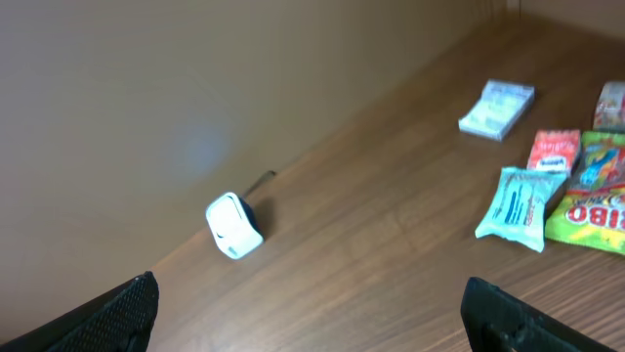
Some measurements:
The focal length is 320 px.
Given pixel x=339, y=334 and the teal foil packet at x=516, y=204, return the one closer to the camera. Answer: teal foil packet at x=516, y=204
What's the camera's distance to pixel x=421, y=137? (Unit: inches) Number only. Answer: 25.4
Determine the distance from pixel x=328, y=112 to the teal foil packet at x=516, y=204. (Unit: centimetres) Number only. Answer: 43.9
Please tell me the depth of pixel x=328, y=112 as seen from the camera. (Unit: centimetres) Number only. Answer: 75.3
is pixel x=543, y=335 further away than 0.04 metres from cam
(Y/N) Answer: Y
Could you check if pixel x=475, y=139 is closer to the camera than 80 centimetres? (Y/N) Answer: Y
